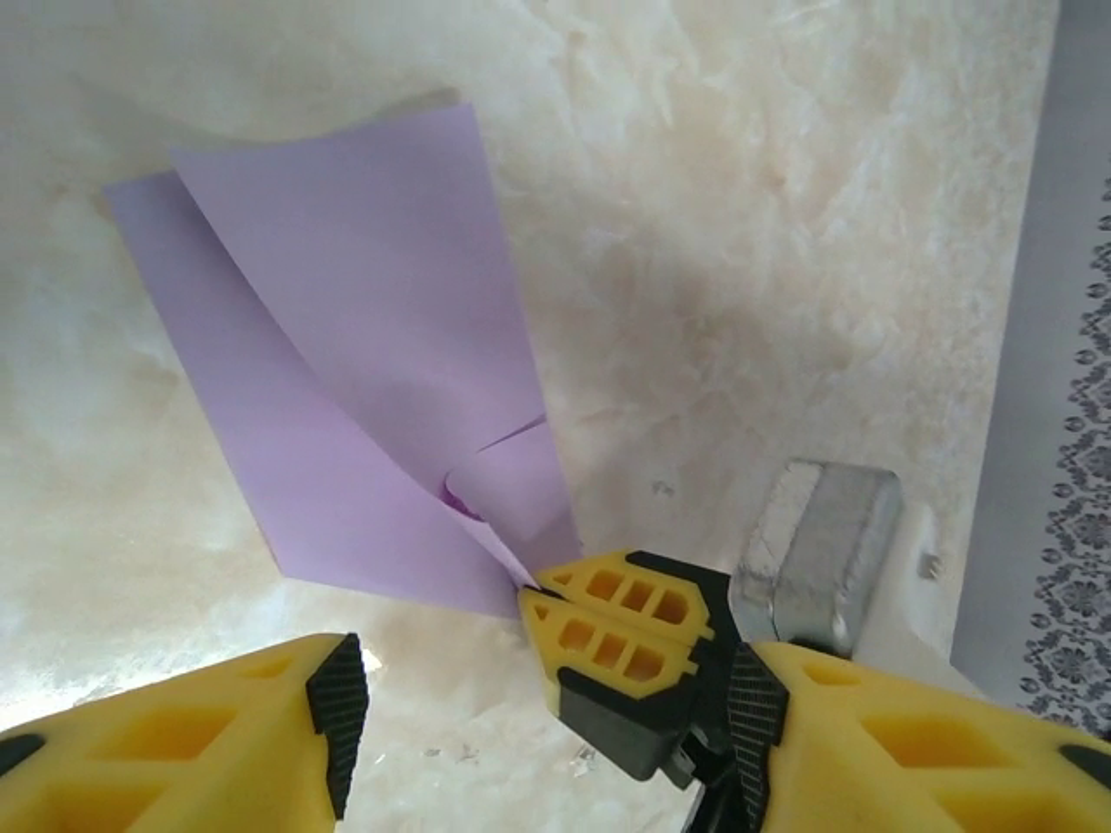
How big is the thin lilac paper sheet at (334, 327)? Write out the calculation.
Real span ≈ 12.9 cm
Opposite edges: (288, 144), (401, 595)
Span in pixels = √((401 - 288)² + (595 - 144)²) = 465 px
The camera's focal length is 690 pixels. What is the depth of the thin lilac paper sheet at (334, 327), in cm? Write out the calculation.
Depth = focal length × real span / span in pixels = 690 × 12.9 / 465 = 19.1 cm
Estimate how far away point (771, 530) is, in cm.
13.9
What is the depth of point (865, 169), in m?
0.370
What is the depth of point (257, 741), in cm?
6.4
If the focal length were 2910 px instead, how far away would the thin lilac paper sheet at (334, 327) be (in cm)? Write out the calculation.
Depth = focal length × real span / span in pixels = 2910 × 12.9 / 465 = 80.7 cm
